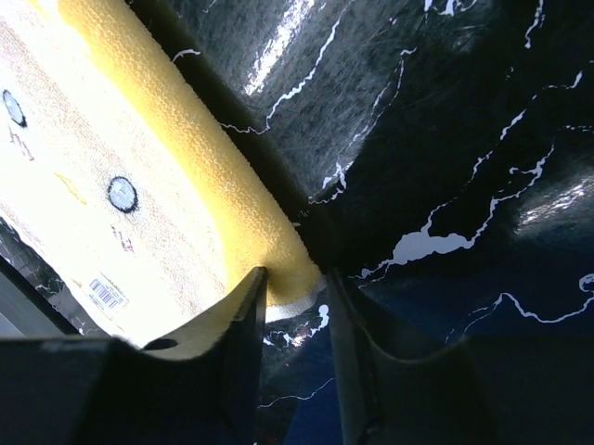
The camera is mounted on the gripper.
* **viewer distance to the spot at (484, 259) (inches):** 4.6
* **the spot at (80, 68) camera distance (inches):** 5.8
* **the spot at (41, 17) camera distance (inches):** 5.7
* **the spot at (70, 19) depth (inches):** 5.0
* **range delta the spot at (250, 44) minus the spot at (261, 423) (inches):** -5.8
